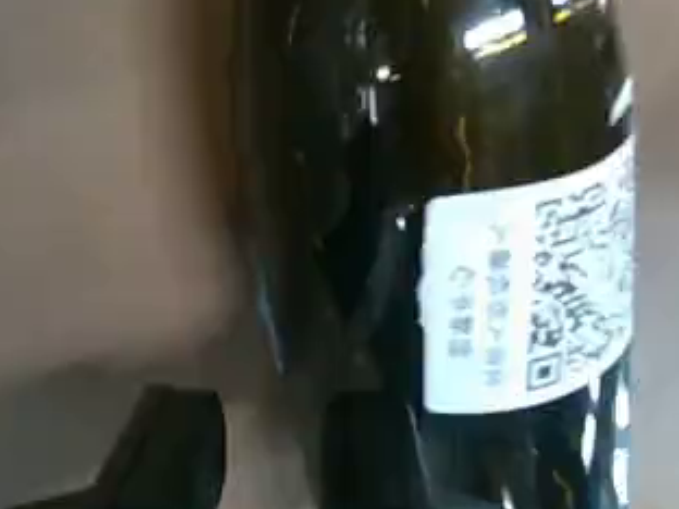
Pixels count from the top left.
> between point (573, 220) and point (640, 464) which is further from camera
point (640, 464)
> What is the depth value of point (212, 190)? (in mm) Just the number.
204
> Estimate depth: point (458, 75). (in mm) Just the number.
139
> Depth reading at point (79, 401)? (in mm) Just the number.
198
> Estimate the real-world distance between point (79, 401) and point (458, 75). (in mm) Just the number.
118
